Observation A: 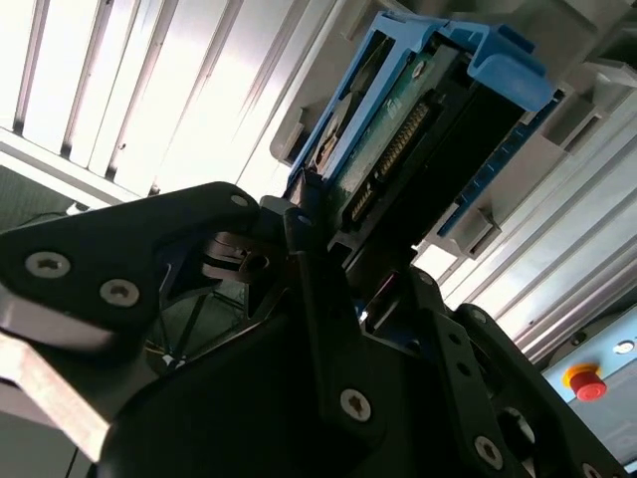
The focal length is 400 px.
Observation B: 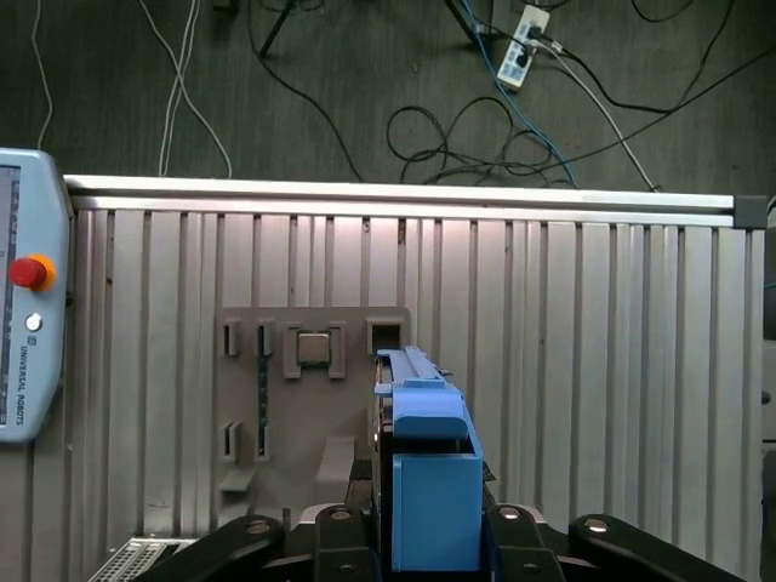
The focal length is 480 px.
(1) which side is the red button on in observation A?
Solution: Right.
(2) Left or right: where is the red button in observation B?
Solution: Left.
